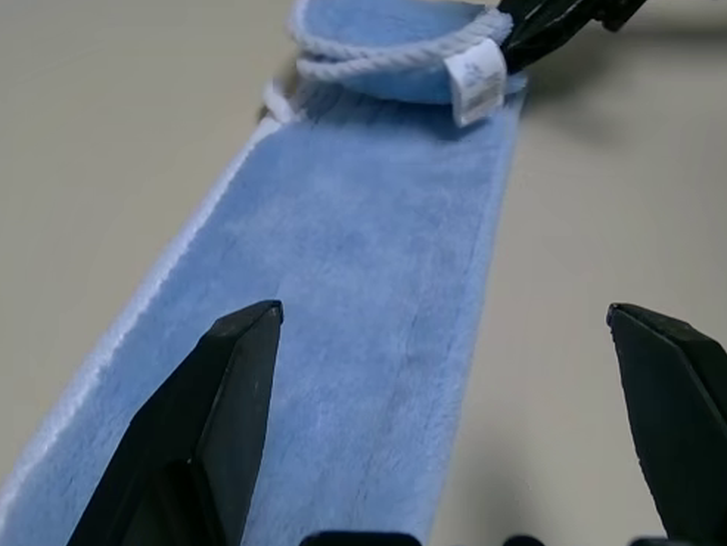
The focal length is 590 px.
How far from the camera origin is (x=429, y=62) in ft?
0.848

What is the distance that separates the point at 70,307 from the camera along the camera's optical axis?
217mm

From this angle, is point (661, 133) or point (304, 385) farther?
point (661, 133)

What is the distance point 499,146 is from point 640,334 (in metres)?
0.190

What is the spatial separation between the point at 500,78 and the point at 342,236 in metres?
0.107

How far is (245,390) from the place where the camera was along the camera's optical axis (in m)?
0.100

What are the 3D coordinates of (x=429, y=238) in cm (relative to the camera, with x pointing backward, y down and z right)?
(-23.5, -1.4, 2.7)

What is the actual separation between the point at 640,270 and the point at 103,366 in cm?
20.3

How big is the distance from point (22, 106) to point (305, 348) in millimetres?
216

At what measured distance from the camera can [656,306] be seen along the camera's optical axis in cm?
21.8

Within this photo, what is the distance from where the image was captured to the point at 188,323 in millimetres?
208

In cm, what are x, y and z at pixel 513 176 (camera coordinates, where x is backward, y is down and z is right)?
(-26.9, -4.5, 7.0)

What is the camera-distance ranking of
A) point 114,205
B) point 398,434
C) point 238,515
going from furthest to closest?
point 114,205 > point 398,434 > point 238,515

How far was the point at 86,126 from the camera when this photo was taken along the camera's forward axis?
29.2cm

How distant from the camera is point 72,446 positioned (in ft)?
0.586

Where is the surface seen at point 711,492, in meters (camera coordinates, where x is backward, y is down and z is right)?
(-0.077, 0.030, 0.047)

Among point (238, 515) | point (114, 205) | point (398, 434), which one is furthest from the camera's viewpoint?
point (114, 205)

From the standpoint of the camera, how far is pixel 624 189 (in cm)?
26.4

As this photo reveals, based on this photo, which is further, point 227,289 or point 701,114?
point 701,114

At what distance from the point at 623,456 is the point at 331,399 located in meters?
0.094

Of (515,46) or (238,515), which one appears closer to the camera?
(238,515)

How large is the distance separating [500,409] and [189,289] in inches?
4.67

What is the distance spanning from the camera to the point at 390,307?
0.696ft
